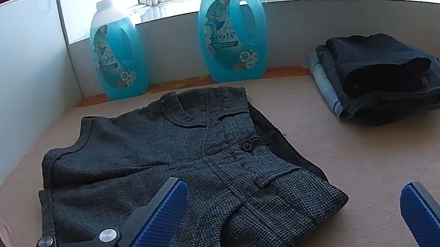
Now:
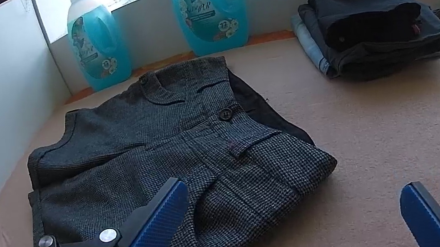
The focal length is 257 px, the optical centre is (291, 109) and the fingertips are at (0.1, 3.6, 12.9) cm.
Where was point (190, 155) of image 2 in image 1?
[215, 180]
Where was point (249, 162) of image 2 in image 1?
[272, 193]
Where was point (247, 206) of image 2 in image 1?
[270, 230]
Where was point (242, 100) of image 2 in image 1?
[261, 133]
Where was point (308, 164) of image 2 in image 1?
[324, 199]
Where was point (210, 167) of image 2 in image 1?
[235, 193]
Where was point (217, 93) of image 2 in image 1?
[238, 124]
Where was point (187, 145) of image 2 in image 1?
[212, 171]
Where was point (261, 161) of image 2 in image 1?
[283, 193]
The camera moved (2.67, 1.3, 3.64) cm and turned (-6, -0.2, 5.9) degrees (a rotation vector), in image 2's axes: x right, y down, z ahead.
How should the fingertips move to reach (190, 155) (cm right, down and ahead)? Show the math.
In image 1: (215, 180)
Lens distortion: too large to triangulate
Depth ≈ 25.3 cm
Right of the camera ≈ -10.7 cm
Down from the camera ≈ 4.9 cm
From the fingertips = (right, down, depth) - fingertips = (-10.7, 4.9, 25.3) - (0.1, 3.6, 12.9) = (-10.8, 1.3, 12.4) cm
Between the fingers? no
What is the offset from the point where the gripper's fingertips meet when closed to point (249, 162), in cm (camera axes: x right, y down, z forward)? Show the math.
In image 1: (272, 193)
Lens distortion: small
Without the rotation = (272, 193) rotated by (6, 0.2, -5.9) degrees = (281, 166)
Parallax in x = 281 - 249 = 32 px
Pixels from centre = 281 - 291 = -10 px
Depth = (focal length * move right - pixels from centre * move ahead) / parallax = (257 * 2.67 - (-10) * 3.64) / 32 = (686.19 - (-36.4)) / 32 = 722.59 / 32 = 22.6 cm
Right of the camera ≈ -3.8 cm
Down from the camera ≈ 4.8 cm
From the fingertips = (right, down, depth) - fingertips = (-3.8, 4.8, 22.6) - (0.1, 3.6, 12.9) = (-3.9, 1.2, 9.7) cm
Between the fingers? no
